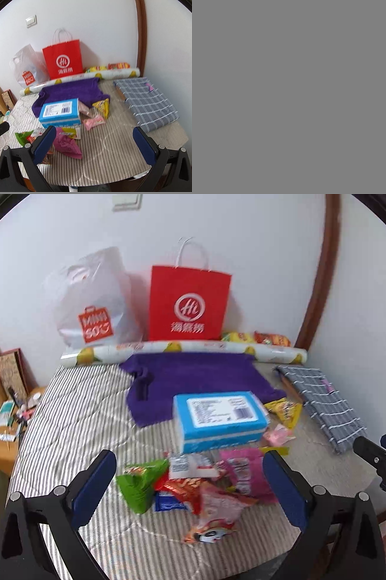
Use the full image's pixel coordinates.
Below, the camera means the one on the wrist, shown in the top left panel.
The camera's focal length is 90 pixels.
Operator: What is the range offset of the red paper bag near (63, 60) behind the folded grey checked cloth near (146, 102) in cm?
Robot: Along the depth axis, the red paper bag near (63, 60) lies beyond the folded grey checked cloth near (146, 102) by 14.1 cm.
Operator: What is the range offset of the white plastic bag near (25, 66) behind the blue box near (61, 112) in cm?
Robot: Along the depth axis, the white plastic bag near (25, 66) lies beyond the blue box near (61, 112) by 12.8 cm.
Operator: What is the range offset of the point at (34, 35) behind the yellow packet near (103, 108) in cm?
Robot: Along the depth axis, the point at (34, 35) lies beyond the yellow packet near (103, 108) by 10.1 cm.
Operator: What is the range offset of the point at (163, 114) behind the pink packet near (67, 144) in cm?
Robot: Along the depth axis, the point at (163, 114) lies beyond the pink packet near (67, 144) by 8.3 cm.
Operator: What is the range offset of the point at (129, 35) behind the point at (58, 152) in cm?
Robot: Along the depth axis, the point at (129, 35) lies beyond the point at (58, 152) by 31.9 cm.
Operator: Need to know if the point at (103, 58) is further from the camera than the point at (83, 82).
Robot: Yes
